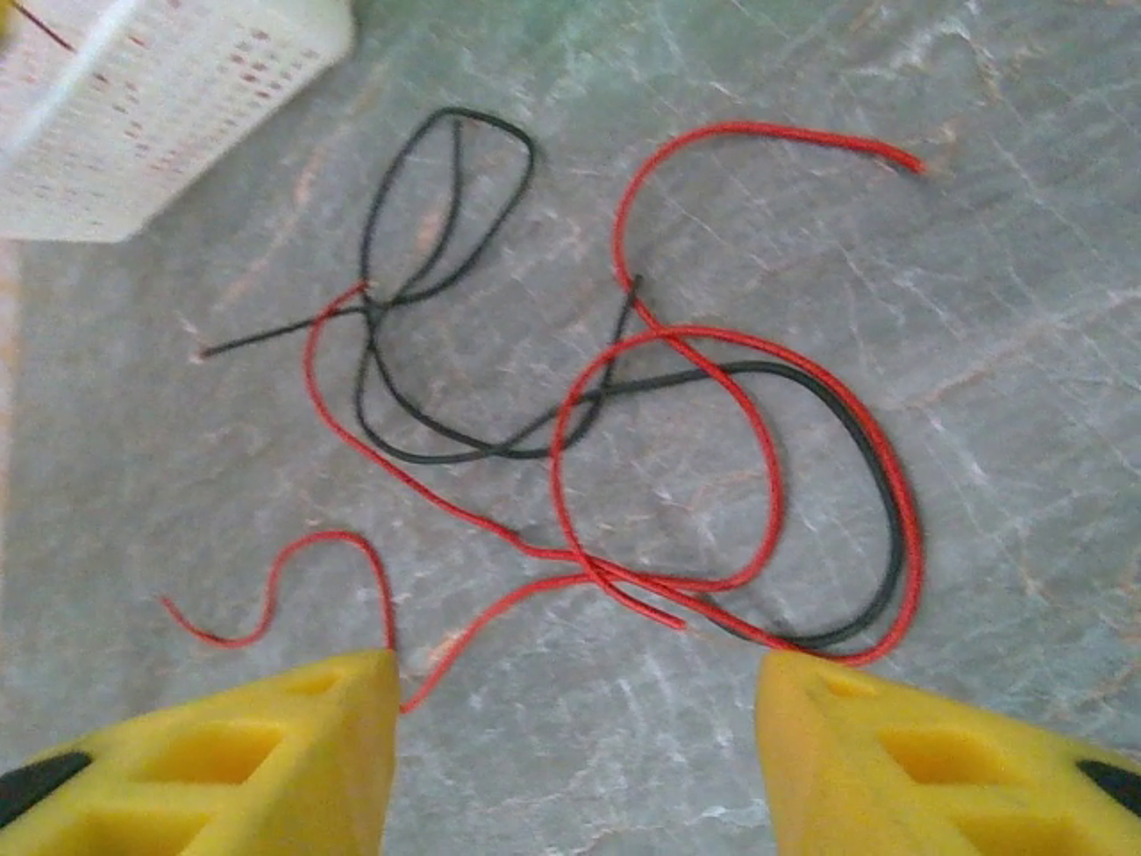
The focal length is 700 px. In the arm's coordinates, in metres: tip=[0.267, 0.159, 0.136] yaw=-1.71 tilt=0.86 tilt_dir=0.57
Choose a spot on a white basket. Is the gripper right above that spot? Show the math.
White basket: pixel (113, 123)
Spot straight below the gripper: (850, 607)
Offset right in the image ≈ -0.326 m
Offset up in the image ≈ 0.228 m
Image right, in the arm's axes = (cos(yaw), sin(yaw)) = (cos(-1.71), sin(-1.71)) = (-0.139, -0.990)
Image up, in the arm's axes = (-sin(yaw), cos(yaw)) = (0.990, -0.139)
Move = offset right × image right + offset up × image up = -0.326 × (-0.139, -0.990) + 0.228 × (0.990, -0.139) = (0.271, 0.291) m
Goal = tip + move = (0.267, 0.159) + (0.271, 0.291) = (0.538, 0.450) m
Distance to move = √(0.271² + 0.291²) = 0.398 m
Lined up (within 0.02 m)? 0.398 ≥ 0.02, so no
